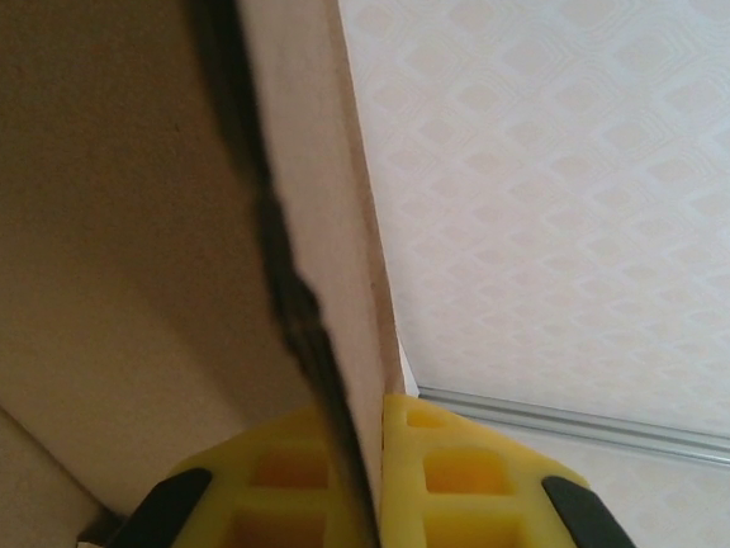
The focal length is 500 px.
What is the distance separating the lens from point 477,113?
1.254ft

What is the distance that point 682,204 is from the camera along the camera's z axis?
15.25 inches

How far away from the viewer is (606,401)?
697 millimetres

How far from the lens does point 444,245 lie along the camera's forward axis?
1.728 ft

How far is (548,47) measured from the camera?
32.3cm

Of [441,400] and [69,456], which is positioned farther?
[441,400]

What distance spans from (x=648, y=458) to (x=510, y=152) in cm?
56.9

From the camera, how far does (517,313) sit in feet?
1.916

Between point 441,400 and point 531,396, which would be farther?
point 441,400

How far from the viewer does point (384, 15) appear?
343 millimetres

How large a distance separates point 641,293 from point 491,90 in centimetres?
27.1

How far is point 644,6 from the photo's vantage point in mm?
286

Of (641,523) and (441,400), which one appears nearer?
(641,523)

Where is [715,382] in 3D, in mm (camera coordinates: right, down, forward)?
(413, 128, 575)

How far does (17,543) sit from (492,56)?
367mm

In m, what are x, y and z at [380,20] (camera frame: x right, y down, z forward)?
(0.011, -0.179, 0.347)

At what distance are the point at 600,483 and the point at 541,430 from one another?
0.105 m

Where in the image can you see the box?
[121, 217]
